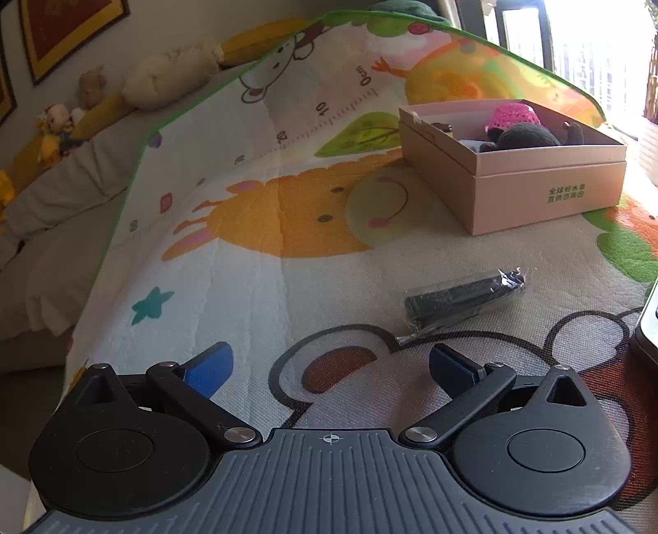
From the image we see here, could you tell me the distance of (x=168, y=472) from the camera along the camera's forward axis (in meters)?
0.045

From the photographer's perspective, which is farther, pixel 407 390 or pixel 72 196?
pixel 72 196

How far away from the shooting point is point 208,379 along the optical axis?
106mm

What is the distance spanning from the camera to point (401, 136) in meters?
0.350

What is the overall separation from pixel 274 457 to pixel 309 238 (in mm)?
229

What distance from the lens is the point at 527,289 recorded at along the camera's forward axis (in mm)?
174

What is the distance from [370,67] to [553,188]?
0.431m

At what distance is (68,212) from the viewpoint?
105.6cm

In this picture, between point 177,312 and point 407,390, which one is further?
point 177,312

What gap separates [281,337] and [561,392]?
0.521 ft

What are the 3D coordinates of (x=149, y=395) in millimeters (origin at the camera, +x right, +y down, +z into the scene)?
(-57, 39, 79)

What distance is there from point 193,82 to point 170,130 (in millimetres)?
358

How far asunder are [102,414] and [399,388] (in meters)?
0.134

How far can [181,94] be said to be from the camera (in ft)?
2.869

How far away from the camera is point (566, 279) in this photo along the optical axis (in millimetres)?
170

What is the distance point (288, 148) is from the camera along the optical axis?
544mm

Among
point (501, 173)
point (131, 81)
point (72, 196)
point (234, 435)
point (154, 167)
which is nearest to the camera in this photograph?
point (234, 435)

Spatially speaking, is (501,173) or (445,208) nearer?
(501,173)

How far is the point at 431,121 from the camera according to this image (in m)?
0.339

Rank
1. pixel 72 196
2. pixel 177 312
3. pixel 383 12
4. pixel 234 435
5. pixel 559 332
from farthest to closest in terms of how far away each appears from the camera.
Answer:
pixel 72 196
pixel 383 12
pixel 177 312
pixel 559 332
pixel 234 435

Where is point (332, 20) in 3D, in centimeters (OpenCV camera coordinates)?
(0.6, -56.2, 51.8)

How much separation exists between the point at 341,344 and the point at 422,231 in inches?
4.83

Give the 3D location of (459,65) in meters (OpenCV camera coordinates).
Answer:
(0.225, -0.358, 0.411)
